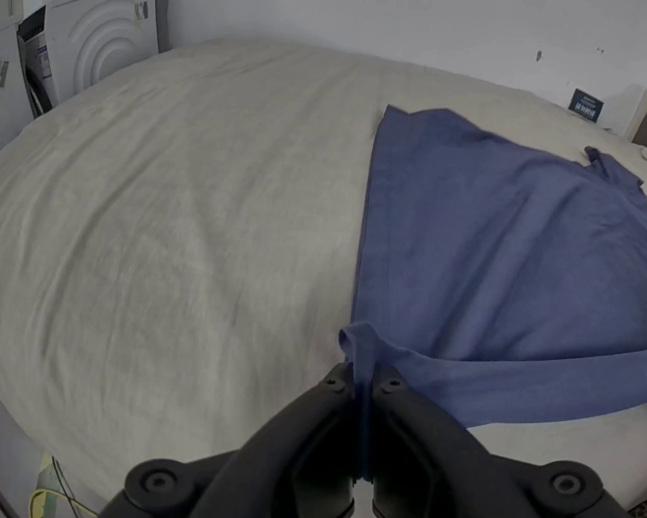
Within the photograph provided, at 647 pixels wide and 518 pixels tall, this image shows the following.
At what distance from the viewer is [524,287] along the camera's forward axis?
0.20 meters

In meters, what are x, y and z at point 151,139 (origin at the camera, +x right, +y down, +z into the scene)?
(-0.245, -0.159, 0.335)

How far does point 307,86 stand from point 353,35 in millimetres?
653

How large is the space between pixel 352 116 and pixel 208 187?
0.785ft

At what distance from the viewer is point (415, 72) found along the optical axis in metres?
0.68

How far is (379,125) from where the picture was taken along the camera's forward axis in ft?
1.21

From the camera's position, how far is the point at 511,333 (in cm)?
17.5

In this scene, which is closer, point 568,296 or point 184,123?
point 568,296

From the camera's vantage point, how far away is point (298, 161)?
30.6 cm

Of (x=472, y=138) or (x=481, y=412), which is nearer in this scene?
(x=481, y=412)

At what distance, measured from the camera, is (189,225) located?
23.9 cm

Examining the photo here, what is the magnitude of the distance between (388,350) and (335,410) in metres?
0.06

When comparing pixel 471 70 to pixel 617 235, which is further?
pixel 471 70

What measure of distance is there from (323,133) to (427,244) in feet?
0.69

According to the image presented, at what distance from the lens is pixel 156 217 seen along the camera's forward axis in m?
0.24

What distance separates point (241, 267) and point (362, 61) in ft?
2.61

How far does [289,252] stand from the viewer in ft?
0.74

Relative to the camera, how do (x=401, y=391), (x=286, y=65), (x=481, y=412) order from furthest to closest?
(x=286, y=65)
(x=481, y=412)
(x=401, y=391)

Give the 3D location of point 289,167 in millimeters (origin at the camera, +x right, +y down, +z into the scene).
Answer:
(-38, -98, 299)

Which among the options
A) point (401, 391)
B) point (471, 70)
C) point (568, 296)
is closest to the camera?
point (401, 391)

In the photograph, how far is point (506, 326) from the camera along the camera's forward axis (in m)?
0.18

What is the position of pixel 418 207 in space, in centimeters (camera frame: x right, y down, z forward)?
(9.2, -5.0, 26.4)

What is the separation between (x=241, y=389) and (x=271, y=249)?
4.34 inches
